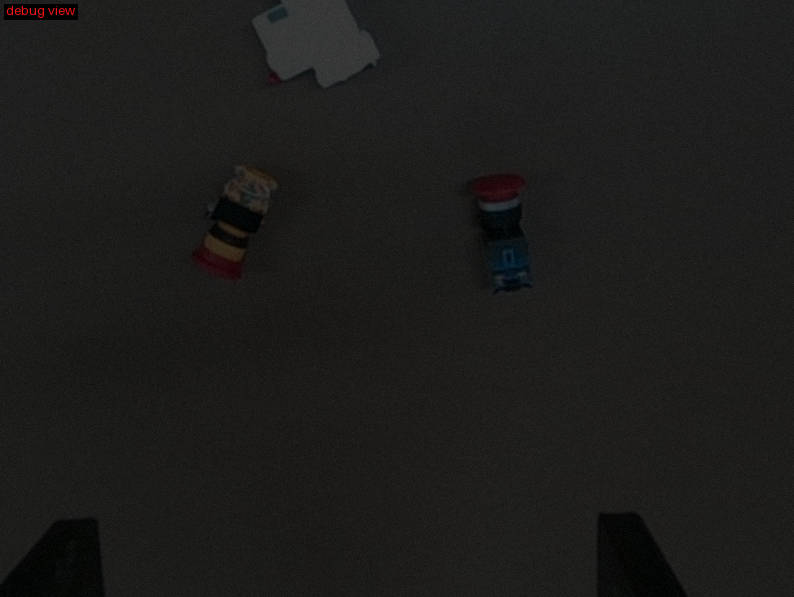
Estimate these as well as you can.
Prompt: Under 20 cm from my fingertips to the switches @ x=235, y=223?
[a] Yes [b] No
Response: [b]

